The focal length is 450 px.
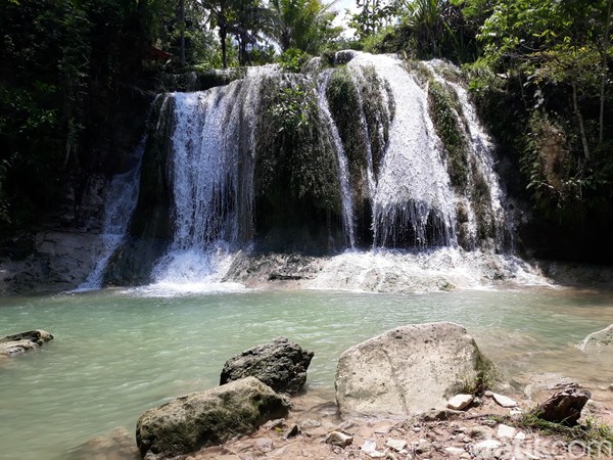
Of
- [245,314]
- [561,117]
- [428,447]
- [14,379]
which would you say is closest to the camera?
[428,447]

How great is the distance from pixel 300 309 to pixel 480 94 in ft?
36.6

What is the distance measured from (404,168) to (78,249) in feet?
34.5

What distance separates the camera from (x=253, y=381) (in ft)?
11.6

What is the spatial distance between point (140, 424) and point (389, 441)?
1.69 meters

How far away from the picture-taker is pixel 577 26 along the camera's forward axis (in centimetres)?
1255

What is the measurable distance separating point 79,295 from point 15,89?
24.5 ft

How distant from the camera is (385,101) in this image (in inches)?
609

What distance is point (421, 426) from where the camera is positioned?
2875mm

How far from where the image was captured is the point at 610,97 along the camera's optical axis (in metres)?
12.7

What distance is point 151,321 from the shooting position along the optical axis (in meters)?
7.68

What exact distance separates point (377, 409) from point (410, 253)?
32.7ft

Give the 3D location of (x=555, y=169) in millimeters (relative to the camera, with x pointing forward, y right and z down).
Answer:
(12602, 6988, -1707)

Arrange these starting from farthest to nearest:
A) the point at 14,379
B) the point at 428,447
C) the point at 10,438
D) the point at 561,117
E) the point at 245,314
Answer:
the point at 561,117
the point at 245,314
the point at 14,379
the point at 10,438
the point at 428,447

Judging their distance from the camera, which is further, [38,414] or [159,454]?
[38,414]

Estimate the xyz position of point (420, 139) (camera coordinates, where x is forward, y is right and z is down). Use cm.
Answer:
(1480, 376, -298)

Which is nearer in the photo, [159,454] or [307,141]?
[159,454]

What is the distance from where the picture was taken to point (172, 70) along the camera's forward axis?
69.9 feet

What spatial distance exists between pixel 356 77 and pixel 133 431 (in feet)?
47.7

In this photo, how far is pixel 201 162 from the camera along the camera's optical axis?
15625 mm

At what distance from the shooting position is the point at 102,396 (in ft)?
13.7

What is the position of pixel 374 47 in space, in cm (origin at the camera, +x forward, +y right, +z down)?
(2466, 373, -1002)
